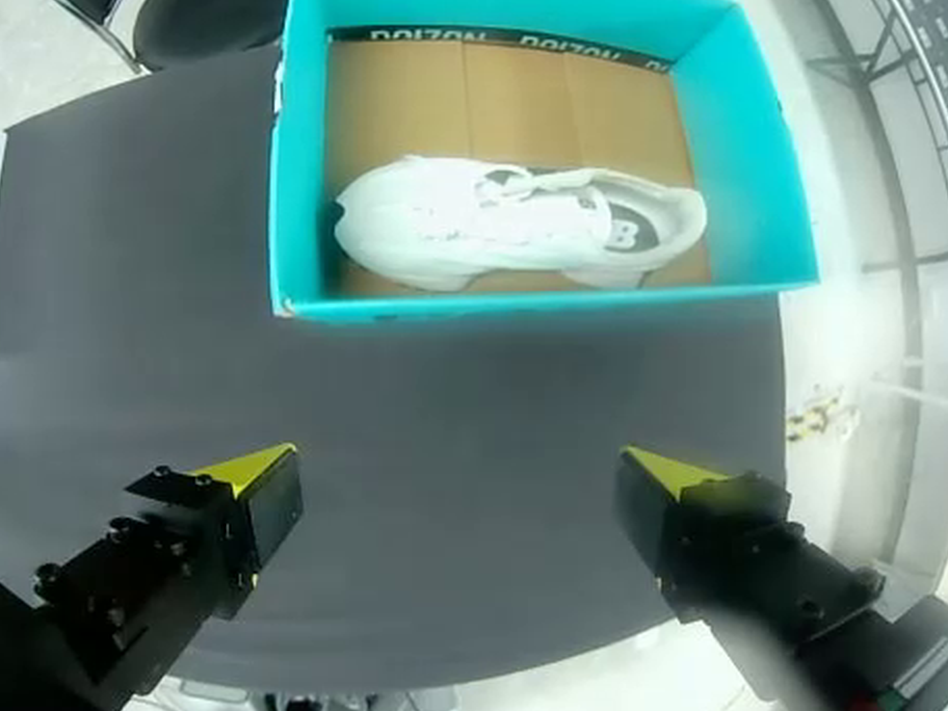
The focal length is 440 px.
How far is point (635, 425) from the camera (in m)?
0.404
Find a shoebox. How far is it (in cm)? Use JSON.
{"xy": [531, 302], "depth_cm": 23.2}
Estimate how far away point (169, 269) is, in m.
0.343
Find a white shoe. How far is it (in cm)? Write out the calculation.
Pixel: (520, 217)
Opposite edges: (517, 273), (522, 167)
Size in pixels = sqrt((522 - 517)**2 + (273 - 167)**2) = 106 px
Physical size ~ 7.6 cm
Depth = focal length * physical size / size in pixels = 440 * 7.6 / 106 = 31.5 cm
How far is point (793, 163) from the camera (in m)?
0.291
